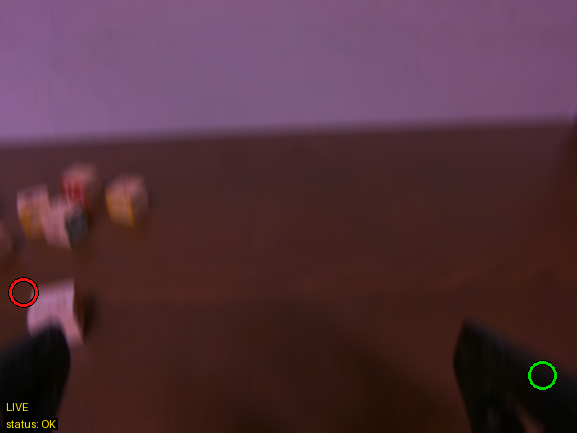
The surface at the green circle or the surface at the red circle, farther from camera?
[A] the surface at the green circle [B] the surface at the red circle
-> B
